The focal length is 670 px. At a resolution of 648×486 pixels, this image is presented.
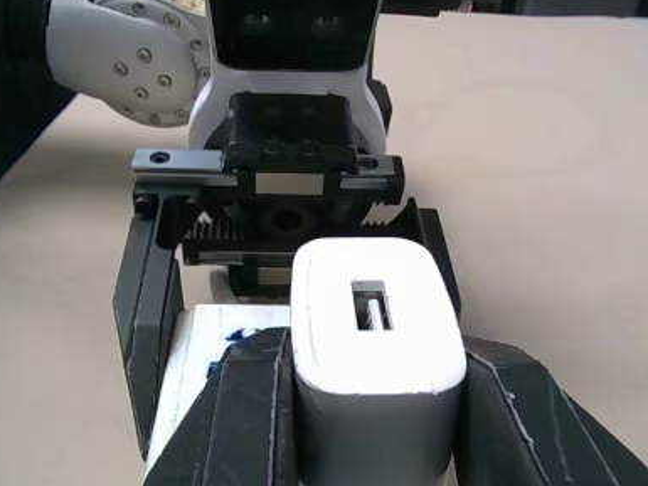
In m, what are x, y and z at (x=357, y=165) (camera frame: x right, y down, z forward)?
(0.009, -0.022, 0.189)

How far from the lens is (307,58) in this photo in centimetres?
17.8

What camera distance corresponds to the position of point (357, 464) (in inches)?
3.38

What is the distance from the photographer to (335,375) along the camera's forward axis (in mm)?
82

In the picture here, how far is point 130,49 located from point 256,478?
23.7cm

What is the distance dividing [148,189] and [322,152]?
4.9 centimetres

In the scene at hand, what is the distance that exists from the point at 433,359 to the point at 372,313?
0.045 ft

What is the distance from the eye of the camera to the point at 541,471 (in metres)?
0.06

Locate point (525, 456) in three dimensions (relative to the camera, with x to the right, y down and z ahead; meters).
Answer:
(0.020, 0.022, 0.066)

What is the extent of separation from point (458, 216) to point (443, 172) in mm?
45

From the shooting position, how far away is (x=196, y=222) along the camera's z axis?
19.6 cm

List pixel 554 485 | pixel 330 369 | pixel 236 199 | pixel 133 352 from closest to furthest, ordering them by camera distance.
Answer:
pixel 554 485
pixel 330 369
pixel 133 352
pixel 236 199

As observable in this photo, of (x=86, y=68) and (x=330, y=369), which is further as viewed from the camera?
(x=86, y=68)

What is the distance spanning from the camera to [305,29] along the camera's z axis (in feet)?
0.56

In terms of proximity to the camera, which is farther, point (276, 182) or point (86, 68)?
point (86, 68)

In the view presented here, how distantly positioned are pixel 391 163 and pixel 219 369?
122mm

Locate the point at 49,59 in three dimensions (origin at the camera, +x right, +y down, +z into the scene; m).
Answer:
(-0.111, -0.074, 0.272)

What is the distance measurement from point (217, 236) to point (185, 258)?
1.2 centimetres

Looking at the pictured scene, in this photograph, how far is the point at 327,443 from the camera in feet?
0.28

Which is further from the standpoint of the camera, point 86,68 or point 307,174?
point 86,68

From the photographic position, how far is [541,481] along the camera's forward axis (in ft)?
0.21

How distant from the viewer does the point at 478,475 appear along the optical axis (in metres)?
0.08

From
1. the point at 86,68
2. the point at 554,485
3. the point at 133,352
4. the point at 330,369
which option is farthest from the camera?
the point at 86,68
